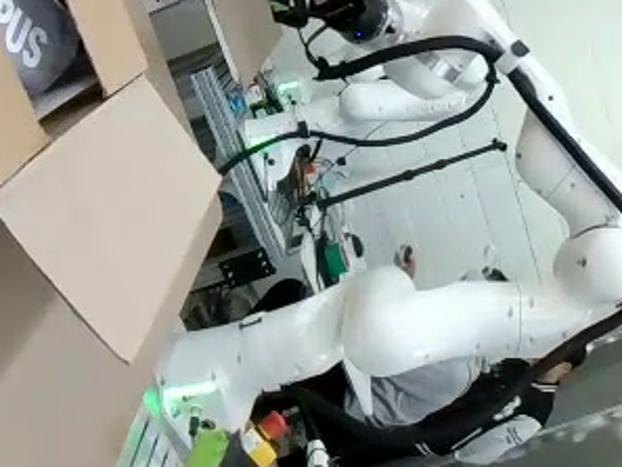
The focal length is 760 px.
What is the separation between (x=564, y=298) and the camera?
1030 mm

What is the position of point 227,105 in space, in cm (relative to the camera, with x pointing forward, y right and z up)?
(201.7, -22.8, 34.0)

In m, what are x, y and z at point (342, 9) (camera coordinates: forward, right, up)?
(0.989, 0.039, 0.299)

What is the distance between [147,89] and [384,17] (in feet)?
1.459

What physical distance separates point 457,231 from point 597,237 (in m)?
2.360

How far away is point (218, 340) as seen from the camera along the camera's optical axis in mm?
1071

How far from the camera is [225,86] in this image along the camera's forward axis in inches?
80.30

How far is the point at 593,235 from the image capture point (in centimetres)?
99.8

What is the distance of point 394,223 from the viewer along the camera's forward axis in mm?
3309

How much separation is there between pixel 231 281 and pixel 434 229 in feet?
4.455

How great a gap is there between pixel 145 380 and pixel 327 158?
6.880ft

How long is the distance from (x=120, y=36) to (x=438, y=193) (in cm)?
271.0

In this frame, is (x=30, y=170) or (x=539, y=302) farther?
(x=539, y=302)

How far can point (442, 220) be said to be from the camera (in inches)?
130.64

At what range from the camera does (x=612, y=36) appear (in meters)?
3.272

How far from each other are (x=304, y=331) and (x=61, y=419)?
1.654 feet

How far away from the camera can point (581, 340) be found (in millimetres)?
1035

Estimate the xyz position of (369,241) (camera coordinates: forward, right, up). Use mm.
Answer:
(3331, 255, -37)

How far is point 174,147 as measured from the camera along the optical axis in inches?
26.98

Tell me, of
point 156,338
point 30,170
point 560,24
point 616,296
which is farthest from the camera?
point 560,24

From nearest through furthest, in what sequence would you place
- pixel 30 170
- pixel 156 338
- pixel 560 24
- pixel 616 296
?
pixel 30 170, pixel 156 338, pixel 616 296, pixel 560 24

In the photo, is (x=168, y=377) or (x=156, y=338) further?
(x=168, y=377)

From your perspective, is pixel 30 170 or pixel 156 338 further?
pixel 156 338
